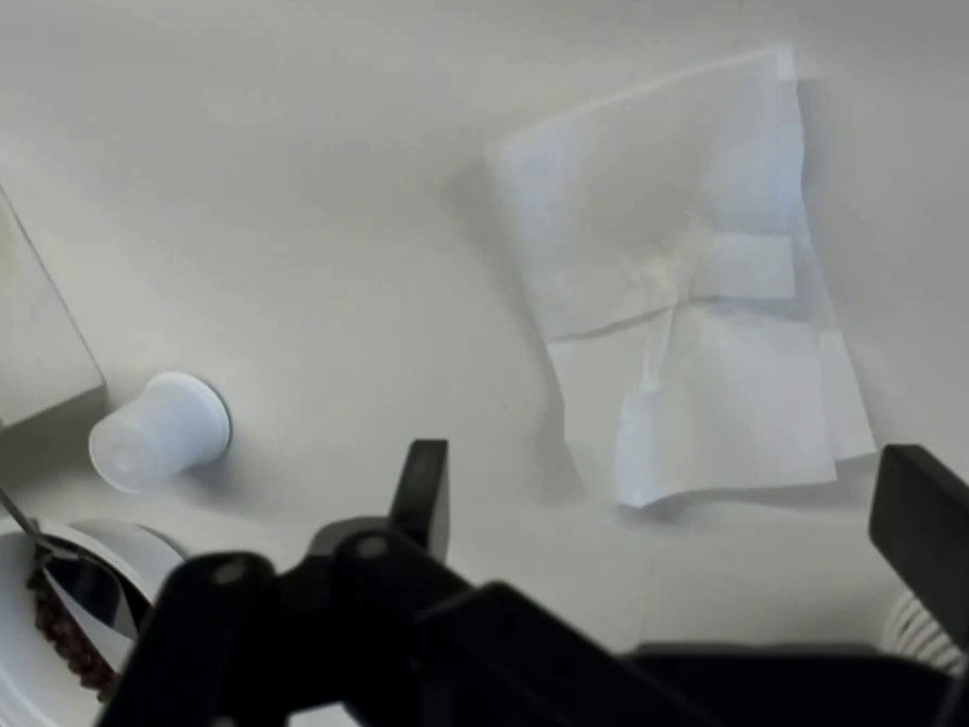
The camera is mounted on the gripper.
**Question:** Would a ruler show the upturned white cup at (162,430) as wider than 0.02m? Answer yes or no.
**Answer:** Yes

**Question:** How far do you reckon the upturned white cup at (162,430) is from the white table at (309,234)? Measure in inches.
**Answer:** ~4.4in

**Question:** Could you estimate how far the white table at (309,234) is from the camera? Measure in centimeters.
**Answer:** ~35.3cm

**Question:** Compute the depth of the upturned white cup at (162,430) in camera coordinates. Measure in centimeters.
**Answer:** ~36.3cm

